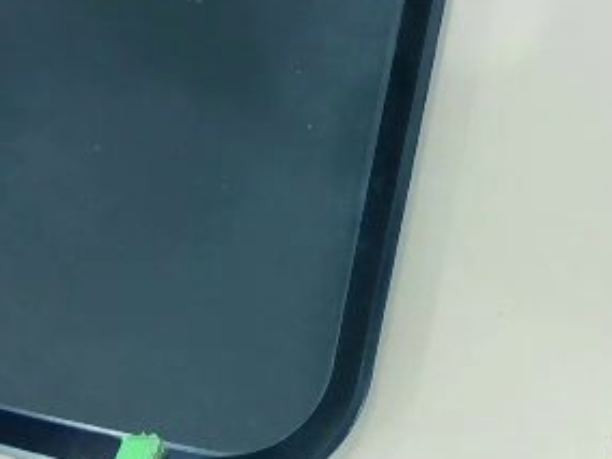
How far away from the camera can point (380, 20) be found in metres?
0.288

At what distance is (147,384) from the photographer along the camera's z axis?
0.987 ft

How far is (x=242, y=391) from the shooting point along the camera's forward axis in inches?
11.82

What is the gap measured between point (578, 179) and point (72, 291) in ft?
0.676

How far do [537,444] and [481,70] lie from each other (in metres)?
0.156

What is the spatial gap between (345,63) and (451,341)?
4.59 inches

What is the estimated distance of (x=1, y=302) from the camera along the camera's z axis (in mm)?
299

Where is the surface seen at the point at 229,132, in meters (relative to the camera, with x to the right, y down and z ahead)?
(-0.029, -0.037, 0.292)

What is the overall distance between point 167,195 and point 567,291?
0.163m

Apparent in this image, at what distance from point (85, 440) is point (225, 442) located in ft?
0.189

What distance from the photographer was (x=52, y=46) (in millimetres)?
291

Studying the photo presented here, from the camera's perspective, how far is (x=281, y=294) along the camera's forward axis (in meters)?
0.297

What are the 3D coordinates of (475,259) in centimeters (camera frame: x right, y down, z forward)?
(6.6, 1.2, 30.0)

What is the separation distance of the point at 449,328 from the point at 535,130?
3.39 inches

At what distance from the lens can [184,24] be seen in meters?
0.290

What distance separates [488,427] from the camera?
306mm

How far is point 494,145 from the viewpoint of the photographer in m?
0.296

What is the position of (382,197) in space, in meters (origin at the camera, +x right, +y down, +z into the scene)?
(0.028, -0.012, 0.289)

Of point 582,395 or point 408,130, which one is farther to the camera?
point 582,395
